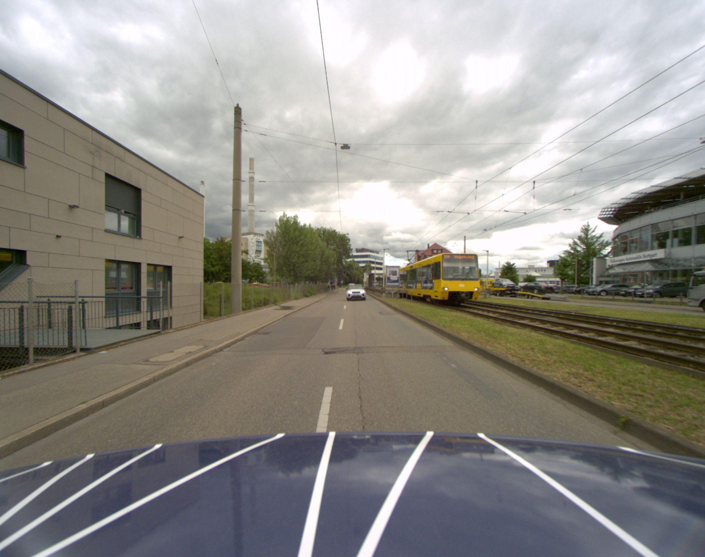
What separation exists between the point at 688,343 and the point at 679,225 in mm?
41382

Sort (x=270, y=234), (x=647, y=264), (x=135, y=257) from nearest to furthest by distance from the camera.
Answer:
1. (x=135, y=257)
2. (x=270, y=234)
3. (x=647, y=264)

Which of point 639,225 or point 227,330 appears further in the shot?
point 639,225

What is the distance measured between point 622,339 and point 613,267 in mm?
52607

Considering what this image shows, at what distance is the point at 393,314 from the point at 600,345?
896cm

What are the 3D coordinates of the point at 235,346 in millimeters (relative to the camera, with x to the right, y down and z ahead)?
(-3474, 1983, 8196)

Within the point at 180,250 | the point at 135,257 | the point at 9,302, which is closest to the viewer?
the point at 9,302

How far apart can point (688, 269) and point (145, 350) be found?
153 feet

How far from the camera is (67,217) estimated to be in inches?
364

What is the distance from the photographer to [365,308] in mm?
20934

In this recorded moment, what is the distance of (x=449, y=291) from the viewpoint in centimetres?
1930

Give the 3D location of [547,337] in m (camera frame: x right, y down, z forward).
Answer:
(5.99, 1.86, 9.41)

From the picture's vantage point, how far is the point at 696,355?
6.87m

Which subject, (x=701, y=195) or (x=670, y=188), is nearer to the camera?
(x=670, y=188)

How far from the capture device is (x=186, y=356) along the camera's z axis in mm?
6593

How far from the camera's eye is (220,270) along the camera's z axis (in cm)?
7575

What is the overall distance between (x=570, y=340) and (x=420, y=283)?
52.5 ft

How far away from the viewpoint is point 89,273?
33.0 feet

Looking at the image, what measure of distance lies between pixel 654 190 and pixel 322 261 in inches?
1680

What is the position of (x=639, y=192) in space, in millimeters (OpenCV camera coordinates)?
(33520, -10071, 37007)

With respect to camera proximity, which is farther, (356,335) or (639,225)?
(639,225)

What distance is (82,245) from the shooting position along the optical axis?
9779mm

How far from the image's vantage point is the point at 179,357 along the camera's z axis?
6.50m
